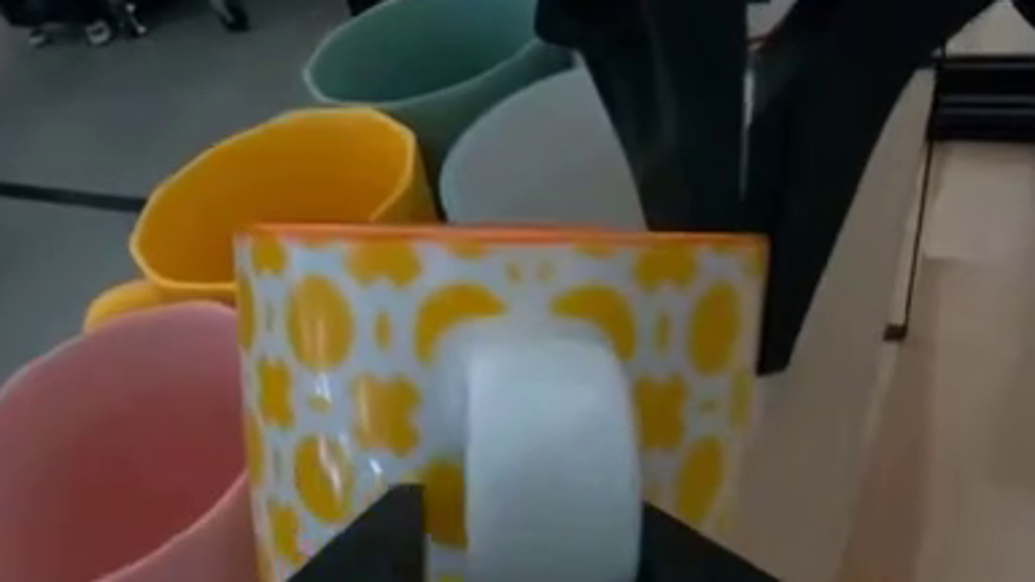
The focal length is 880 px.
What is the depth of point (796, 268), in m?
0.14
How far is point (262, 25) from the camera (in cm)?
338.5
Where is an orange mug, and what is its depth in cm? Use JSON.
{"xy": [276, 198], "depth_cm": 28.4}
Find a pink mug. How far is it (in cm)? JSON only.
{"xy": [95, 513], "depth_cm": 22.6}
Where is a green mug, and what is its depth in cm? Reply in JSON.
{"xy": [437, 66], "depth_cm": 33.1}
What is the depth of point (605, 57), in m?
0.17
